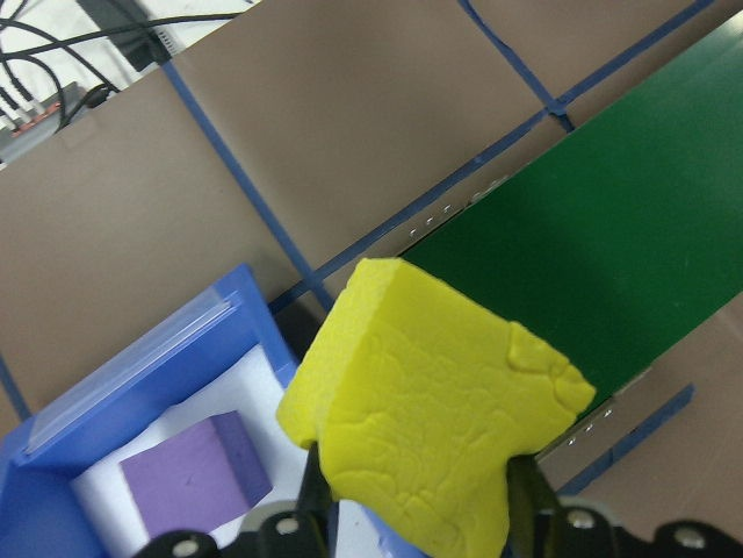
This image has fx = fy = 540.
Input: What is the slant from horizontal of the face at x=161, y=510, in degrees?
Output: 1
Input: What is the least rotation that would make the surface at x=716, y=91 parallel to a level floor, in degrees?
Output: 2
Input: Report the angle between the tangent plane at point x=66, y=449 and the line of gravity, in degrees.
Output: 24
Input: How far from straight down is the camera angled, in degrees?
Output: 12
